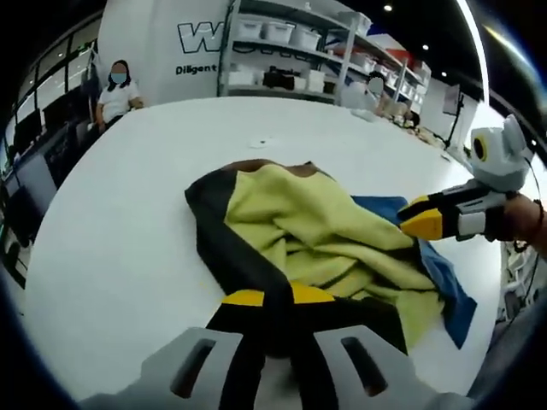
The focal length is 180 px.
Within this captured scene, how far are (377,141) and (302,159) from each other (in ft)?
1.302

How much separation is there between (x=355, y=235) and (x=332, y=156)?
248mm

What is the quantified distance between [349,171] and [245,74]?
180.5cm

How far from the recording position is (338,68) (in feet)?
7.323

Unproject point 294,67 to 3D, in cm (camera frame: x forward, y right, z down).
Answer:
(211.6, 24.6, -202.1)

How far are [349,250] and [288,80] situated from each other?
6.930ft

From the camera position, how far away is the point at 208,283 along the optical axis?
0.446 feet

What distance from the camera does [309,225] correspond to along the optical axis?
0.516 feet

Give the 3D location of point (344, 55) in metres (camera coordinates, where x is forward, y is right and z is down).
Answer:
(1.614, 0.861, -1.922)

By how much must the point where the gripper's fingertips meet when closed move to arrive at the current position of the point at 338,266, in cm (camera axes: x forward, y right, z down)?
(1.1, 5.1, 0.0)

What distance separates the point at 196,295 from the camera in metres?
0.125

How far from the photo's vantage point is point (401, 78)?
216.0 cm

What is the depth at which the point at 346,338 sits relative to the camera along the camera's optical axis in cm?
5.1

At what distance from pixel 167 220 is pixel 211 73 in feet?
7.910

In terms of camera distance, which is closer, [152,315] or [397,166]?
[152,315]

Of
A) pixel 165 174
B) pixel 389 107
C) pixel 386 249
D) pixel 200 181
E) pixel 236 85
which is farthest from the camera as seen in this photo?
pixel 389 107

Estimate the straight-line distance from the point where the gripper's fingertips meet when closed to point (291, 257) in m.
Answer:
0.035

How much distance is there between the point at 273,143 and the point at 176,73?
2.272 metres

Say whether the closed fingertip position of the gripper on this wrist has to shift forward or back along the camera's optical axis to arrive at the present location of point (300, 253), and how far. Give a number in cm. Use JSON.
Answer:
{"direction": "forward", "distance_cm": 3.3}

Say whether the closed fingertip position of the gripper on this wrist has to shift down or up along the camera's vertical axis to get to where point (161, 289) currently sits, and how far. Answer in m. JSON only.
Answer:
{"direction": "down", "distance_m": 0.022}

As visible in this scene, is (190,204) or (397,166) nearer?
(190,204)

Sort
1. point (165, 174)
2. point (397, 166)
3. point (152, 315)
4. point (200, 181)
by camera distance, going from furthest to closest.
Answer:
point (397, 166)
point (165, 174)
point (200, 181)
point (152, 315)

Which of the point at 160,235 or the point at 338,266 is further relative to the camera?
the point at 160,235

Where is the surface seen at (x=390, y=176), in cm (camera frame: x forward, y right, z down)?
(34.4, 24.9, -6.3)

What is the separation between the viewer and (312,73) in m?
1.807

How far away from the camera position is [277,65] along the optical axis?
79.02 inches

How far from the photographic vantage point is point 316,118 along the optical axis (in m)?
0.595
